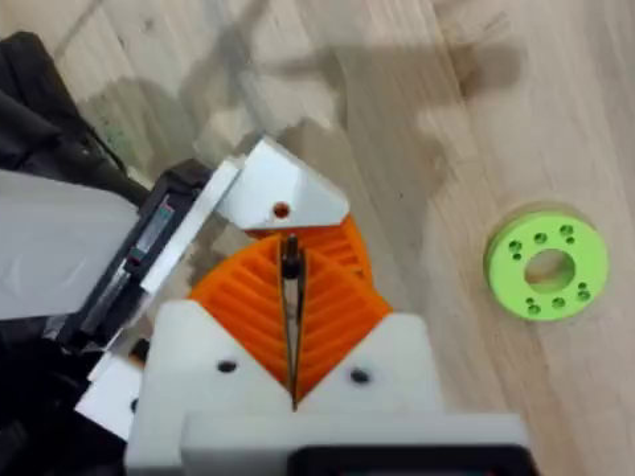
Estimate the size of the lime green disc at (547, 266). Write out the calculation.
True size ≈ 9.0 cm
Endpoints: (486, 266), (607, 266)
Size in the image = 607 − 486 = 121 px
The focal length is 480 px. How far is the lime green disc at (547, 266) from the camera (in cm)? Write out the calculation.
Distance = focal length × true size ÷ size in the image = 480 × 9.0 ÷ 121 = 35.7 cm
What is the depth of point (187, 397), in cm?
12.3
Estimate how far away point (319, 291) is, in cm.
17.0
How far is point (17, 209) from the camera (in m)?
0.160
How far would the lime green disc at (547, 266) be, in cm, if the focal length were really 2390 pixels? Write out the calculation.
Distance = focal length × true size ÷ size in the image = 2390 × 9.0 ÷ 121 = 177.8 cm
